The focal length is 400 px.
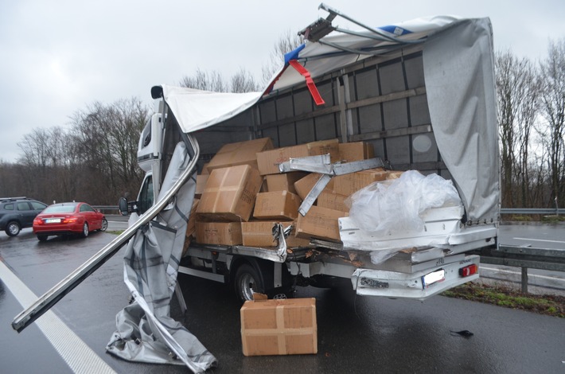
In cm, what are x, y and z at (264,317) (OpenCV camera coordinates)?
(-18, 130, 397)

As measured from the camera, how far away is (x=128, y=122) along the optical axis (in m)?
32.2

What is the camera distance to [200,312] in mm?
5598

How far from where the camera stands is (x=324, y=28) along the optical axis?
376 cm

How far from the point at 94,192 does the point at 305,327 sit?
36429 mm

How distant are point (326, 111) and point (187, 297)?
146 inches

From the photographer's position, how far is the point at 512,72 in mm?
18281

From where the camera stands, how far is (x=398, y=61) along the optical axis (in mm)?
5109

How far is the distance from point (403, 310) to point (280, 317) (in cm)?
201

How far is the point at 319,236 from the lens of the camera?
4.18 metres

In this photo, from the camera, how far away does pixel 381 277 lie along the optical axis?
363cm

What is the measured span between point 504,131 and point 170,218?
58.9ft

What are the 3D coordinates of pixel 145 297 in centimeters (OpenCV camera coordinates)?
(-153, 123, 448)

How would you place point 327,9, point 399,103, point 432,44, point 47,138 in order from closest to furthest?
1. point 327,9
2. point 432,44
3. point 399,103
4. point 47,138

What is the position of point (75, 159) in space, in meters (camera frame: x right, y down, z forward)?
(-21.05, -2.79, 40.66)

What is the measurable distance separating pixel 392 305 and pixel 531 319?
5.24ft

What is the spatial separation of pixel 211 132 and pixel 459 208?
4.91 metres

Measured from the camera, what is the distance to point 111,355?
4262 mm

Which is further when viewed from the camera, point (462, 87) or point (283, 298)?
point (283, 298)

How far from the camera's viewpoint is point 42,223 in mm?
14625

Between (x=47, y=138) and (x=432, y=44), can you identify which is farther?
(x=47, y=138)

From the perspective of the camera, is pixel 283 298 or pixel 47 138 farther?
pixel 47 138

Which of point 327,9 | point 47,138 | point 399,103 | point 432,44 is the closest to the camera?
point 327,9
